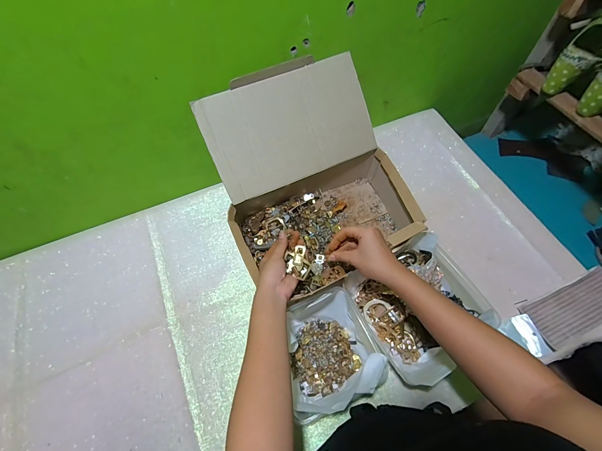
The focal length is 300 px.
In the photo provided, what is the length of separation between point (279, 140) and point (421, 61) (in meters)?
0.40

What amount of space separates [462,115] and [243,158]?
69.7 cm

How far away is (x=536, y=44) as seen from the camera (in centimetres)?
72.7

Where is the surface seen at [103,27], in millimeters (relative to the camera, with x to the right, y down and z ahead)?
(-262, -264, 393)

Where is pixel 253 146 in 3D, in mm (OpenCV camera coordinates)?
(-88, -147, 548)

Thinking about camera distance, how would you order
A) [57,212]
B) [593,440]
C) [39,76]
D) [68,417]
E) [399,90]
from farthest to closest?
[399,90], [57,212], [68,417], [39,76], [593,440]

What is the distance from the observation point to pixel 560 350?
0.52m

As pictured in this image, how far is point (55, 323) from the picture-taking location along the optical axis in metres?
0.57

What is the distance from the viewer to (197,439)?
0.47 meters

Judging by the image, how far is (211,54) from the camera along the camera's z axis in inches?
18.77

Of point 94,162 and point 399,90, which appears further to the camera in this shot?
point 399,90

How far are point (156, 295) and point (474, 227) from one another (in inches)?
26.57

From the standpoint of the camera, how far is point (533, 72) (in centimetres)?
70.2

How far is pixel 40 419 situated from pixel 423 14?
997 mm

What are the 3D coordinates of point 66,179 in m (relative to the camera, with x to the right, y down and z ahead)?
(-0.441, -0.088, 0.558)

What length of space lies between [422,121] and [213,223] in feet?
1.95

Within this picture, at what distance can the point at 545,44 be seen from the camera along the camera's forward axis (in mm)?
700

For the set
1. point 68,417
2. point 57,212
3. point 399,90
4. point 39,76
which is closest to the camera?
point 39,76

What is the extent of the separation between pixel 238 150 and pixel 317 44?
23.8cm

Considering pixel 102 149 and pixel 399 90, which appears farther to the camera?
pixel 399 90

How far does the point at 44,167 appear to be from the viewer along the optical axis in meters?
0.52

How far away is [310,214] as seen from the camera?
2.084 feet

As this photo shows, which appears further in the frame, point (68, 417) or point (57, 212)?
point (57, 212)
